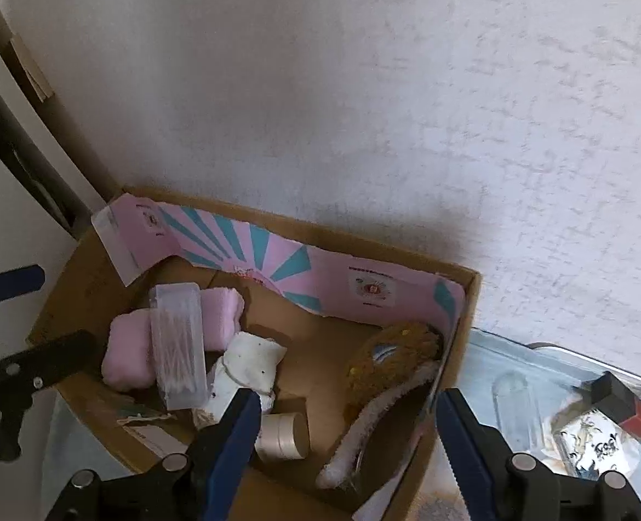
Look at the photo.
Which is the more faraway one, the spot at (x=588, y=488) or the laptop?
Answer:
The camera can't see the laptop from here.
